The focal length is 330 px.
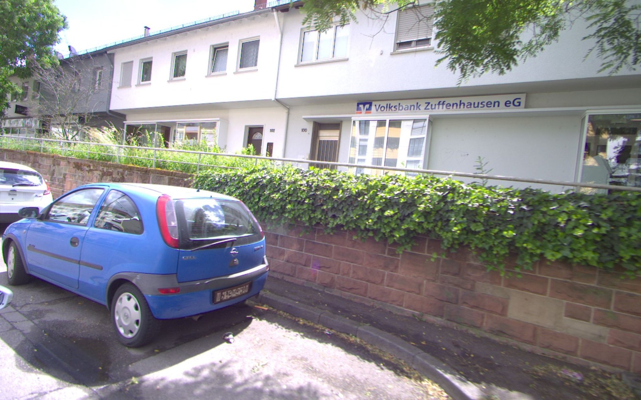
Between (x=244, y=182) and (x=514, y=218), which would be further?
(x=244, y=182)

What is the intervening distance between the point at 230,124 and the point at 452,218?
12618mm

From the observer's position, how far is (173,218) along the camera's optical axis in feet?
10.2

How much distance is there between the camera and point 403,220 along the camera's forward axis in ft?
13.4

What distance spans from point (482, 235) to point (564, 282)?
0.88 metres

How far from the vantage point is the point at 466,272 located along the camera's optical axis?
3876 mm

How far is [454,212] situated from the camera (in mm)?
3868

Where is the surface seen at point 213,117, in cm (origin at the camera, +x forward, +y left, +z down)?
(1504, 493, -404)

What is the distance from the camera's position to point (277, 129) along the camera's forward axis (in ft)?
43.1

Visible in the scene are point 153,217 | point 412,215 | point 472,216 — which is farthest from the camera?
point 412,215

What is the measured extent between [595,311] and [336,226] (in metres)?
2.91

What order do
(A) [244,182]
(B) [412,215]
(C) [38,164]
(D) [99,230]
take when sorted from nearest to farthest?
(D) [99,230] → (B) [412,215] → (A) [244,182] → (C) [38,164]

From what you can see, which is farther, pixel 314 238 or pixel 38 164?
pixel 38 164

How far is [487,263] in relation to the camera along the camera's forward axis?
147 inches

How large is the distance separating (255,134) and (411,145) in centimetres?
721

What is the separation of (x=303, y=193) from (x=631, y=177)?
1068 cm

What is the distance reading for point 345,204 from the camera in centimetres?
453

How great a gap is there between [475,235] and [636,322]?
1562mm

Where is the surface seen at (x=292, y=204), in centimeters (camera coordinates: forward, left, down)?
(492, 44, -7)

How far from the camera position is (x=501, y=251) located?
3.46 metres

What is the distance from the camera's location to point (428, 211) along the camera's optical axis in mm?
3920

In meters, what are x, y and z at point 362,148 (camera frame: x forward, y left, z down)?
(11.29, -1.40, -2.00)

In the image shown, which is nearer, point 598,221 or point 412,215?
point 598,221
